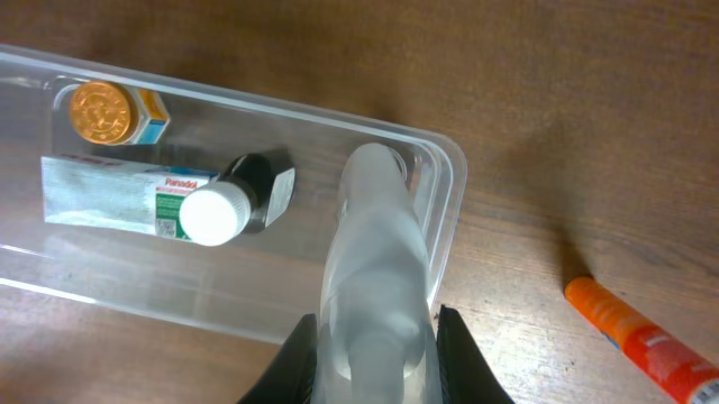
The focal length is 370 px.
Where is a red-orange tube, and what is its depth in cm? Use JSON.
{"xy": [680, 370], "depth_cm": 19.2}
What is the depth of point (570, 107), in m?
0.271
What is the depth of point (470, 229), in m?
0.294
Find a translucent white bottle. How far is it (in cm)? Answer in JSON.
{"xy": [378, 368], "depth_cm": 7.1}
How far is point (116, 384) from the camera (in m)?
0.341
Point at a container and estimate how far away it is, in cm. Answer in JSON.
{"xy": [238, 287], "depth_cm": 31.4}
